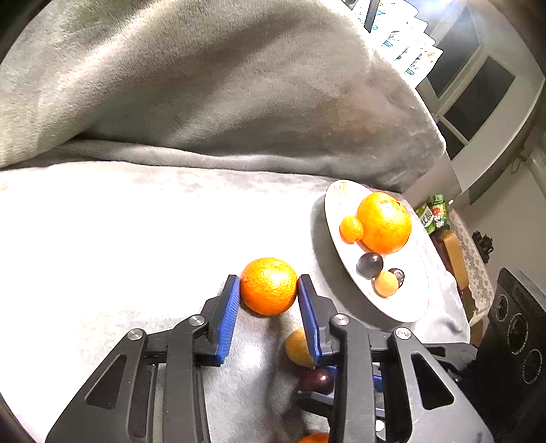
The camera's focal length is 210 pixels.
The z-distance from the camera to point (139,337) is 0.063 metres.
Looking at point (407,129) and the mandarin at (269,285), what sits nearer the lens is the mandarin at (269,285).
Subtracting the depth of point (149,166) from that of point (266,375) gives -0.050 metres.
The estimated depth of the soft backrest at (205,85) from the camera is 0.134 metres.
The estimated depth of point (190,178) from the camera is 0.167 metres.
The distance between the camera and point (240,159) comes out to 0.209 metres.
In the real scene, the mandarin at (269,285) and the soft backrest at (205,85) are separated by 0.155 metres, point to point.
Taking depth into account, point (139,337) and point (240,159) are 0.186 metres apart.
